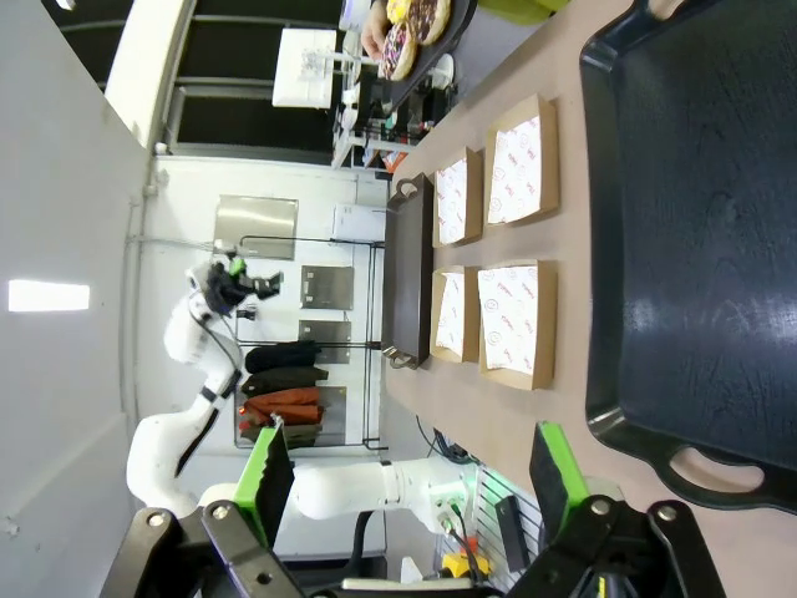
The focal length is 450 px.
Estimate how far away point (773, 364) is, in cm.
22.3
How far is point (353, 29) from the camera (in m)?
2.826
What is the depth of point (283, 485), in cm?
12.6
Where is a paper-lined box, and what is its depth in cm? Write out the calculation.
Pixel: (516, 289)
Edges: (517, 261), (517, 388)
Size in pixels = 388 − 261 = 127 px
Physical size ≈ 15.1 cm
Depth = focal length × physical size / size in pixels = 450 × 15.1 / 127 = 53.5 cm
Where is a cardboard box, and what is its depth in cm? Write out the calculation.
Pixel: (438, 279)
Edges: (453, 362), (458, 267)
Size in pixels = √((458 − 453)² + (362 − 267)²) = 95 px
Physical size ≈ 15.0 cm
Depth = focal length × physical size / size in pixels = 450 × 15.0 / 95 = 71.1 cm
